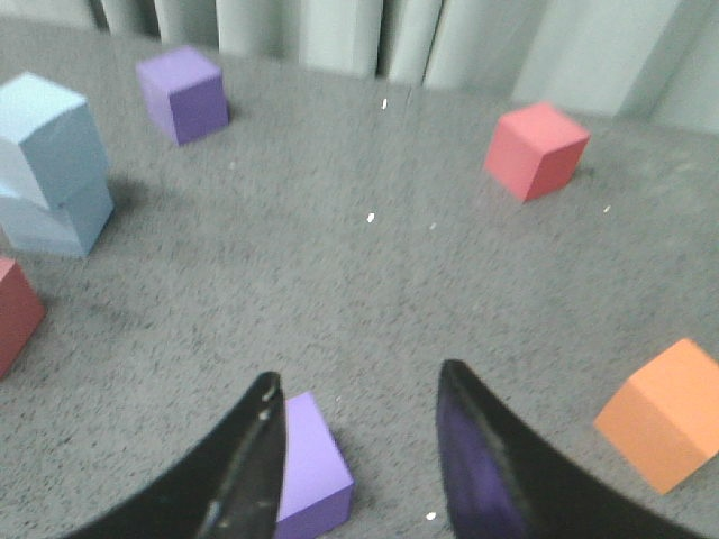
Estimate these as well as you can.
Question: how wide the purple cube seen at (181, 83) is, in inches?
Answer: 3.3

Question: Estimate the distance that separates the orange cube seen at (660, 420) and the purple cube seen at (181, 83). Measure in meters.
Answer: 0.474

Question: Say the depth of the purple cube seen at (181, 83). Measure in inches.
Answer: 20.7

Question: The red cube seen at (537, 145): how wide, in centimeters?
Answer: 9.1

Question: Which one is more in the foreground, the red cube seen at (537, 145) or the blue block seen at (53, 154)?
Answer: blue block

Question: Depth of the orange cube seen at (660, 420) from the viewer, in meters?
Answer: 0.338

